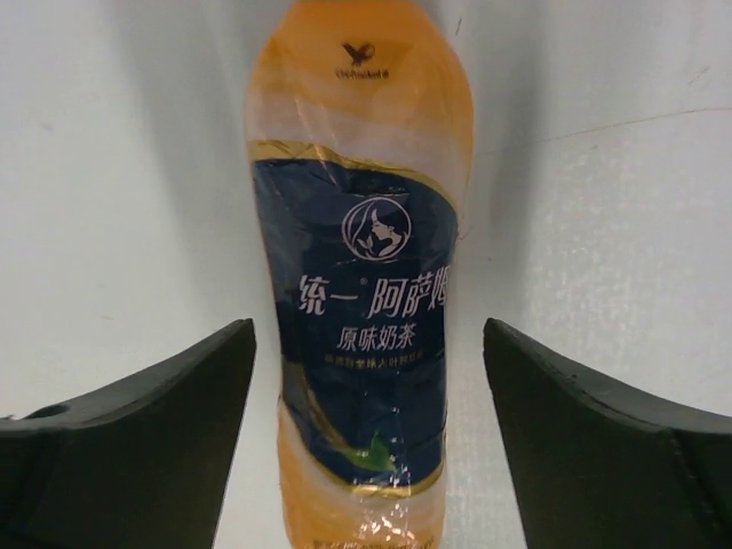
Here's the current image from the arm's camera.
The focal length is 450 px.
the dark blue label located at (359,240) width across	4.8 cm
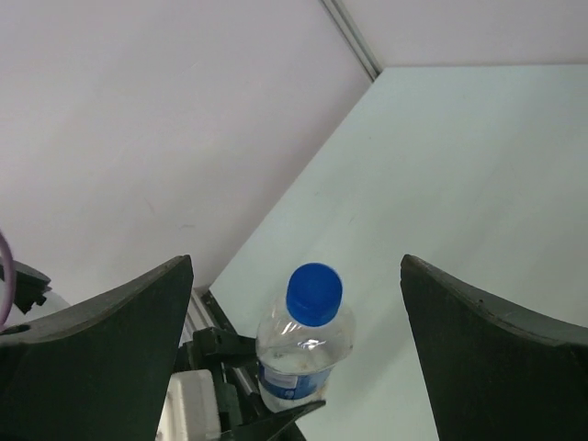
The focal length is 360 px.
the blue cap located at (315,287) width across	2.9 cm
